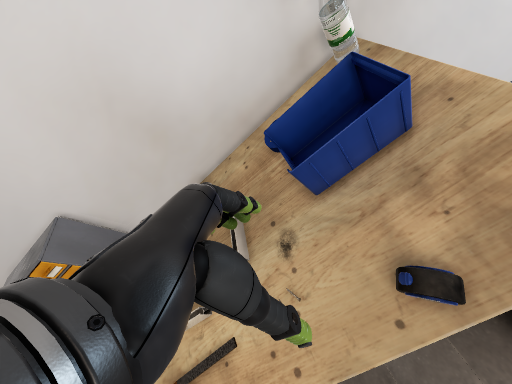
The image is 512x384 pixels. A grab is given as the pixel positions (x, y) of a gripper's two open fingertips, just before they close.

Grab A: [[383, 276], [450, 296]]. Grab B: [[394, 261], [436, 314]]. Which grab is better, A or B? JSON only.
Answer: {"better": "B", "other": "finger_hits_object"}

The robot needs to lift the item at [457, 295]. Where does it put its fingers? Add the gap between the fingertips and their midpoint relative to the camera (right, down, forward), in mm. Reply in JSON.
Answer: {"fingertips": [[425, 260], [431, 310]], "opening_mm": 61, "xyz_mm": [229, 123, 274]}

